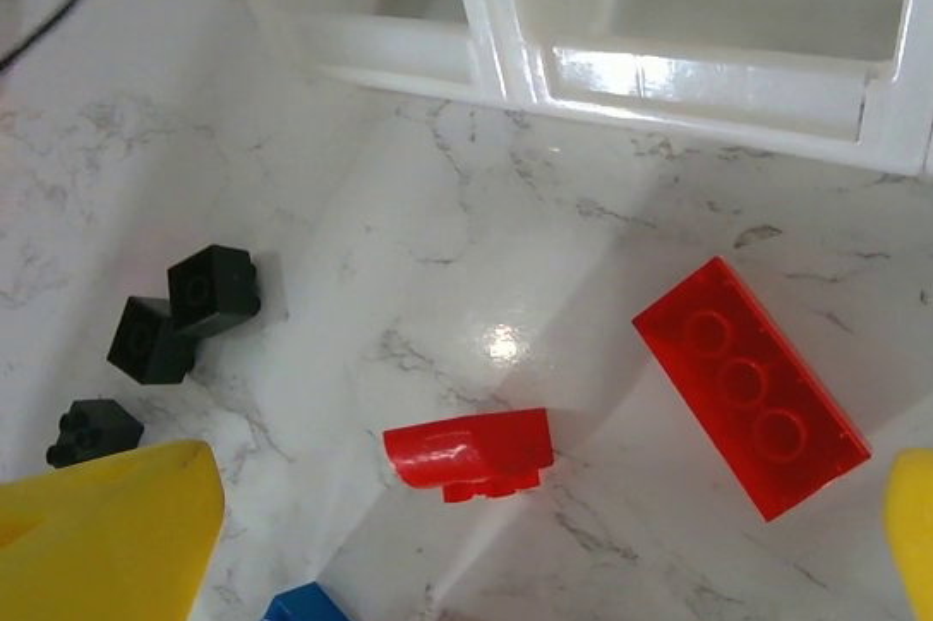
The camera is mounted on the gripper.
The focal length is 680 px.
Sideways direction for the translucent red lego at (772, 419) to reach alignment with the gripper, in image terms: left.
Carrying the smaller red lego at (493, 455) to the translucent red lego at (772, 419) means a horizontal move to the right in the frame.
